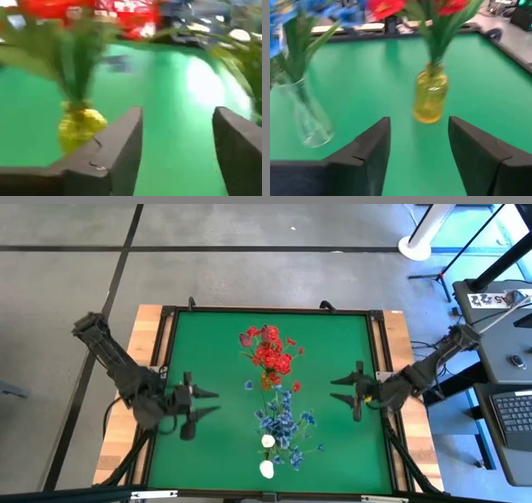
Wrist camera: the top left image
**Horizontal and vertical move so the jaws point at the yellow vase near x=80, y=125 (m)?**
0.095 m left, 0.113 m down.

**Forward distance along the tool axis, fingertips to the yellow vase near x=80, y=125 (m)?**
0.185 m.

